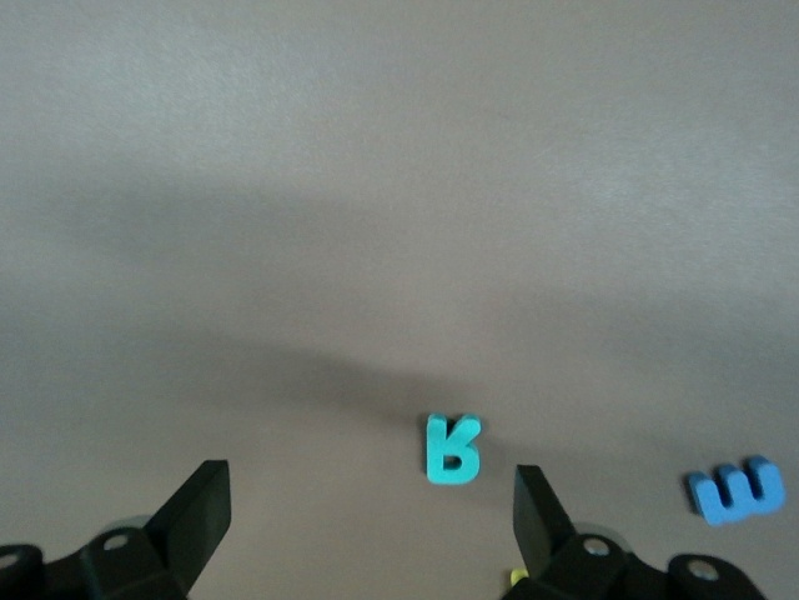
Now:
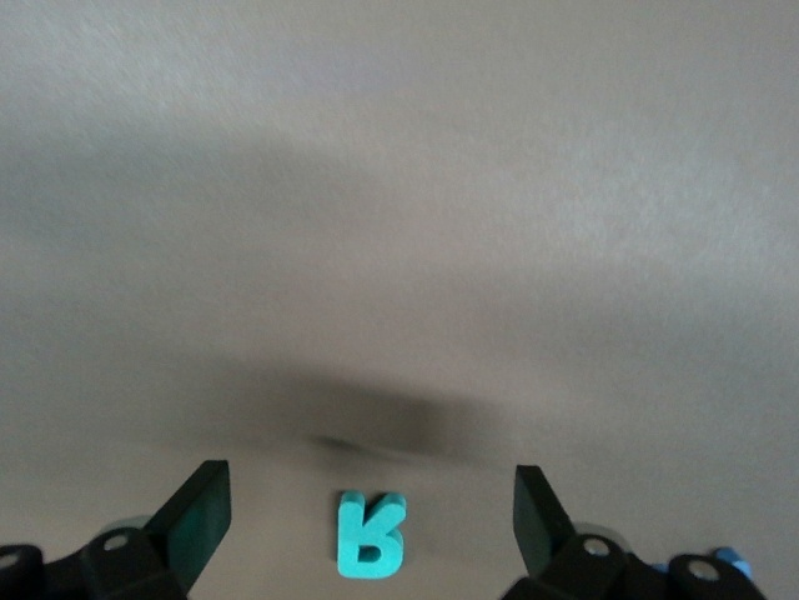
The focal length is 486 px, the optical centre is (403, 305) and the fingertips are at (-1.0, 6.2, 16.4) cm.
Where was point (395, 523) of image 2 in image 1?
[472, 436]
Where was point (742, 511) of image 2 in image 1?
[768, 420]
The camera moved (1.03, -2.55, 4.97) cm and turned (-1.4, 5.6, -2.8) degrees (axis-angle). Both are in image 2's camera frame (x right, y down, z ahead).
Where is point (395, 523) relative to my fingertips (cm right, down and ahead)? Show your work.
Match in image 1: (472, 436)
Lens distortion: small
Without the rotation = (472, 436) rotated by (1.4, -5.6, 2.8) degrees = (418, 424)
Shift in y = 424 - 523 = -99 px
Pixels from centre = 424 - 305 = 119 px
Depth = (focal length * move down - pixels from centre * move ahead) / shift = (486 * (-2.55) - 119 * 4.97) / (-99) = (-1239.3 - 591.43) / (-99) = -1830.73 / (-99) = 18.5 cm
Right of the camera = (x - centre x) * depth / focal length = (395 - 403) * 18.5 / 486 = -0.3 cm
Down from the camera = (y - centre y) * depth / focal length = (523 - 305) * 18.5 / 486 = 8.3 cm
Offset = (right, down, depth) - fingertips = (-0.3, 8.3, 18.5) - (-1.0, 6.2, 16.4) = (0.7, 2.1, 2.1) cm
Is that point where the fingertips would close? no
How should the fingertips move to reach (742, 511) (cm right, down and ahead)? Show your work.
Match in image 1: (768, 420)
Lens distortion: small
Without the rotation = (768, 420) rotated by (1.4, -5.6, 2.8) degrees = (692, 416)
Shift in y = 416 - 511 = -95 px
Pixels from centre = 416 - 305 = 111 px
Depth = (focal length * move down - pixels from centre * move ahead) / shift = (486 * (-2.55) - 111 * 4.97) / (-95) = (-1239.3 - 551.67) / (-95) = -1790.97 / (-95) = 18.9 cm
Right of the camera: about 13.4 cm
Down from the camera: about 8.1 cm
Offset = (right, down, depth) - fingertips = (13.4, 8.1, 18.9) - (-1.0, 6.2, 16.4) = (14.4, 1.9, 2.5) cm
Is that point where the fingertips would close? no
